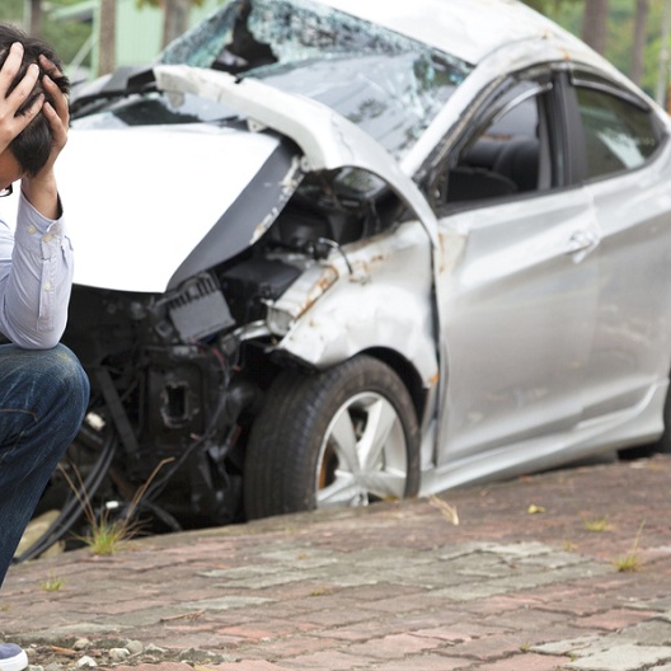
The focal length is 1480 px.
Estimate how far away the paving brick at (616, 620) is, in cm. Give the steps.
Opposite edges: (578, 610), (649, 615)
Physical size: about 18.5 cm
Apparent size = sqrt((649 - 578)^2 + (615 - 610)^2) = 71 px
Depth = focal length * physical size / apparent size = 1480 * 18.5 / 71 = 385.6 cm
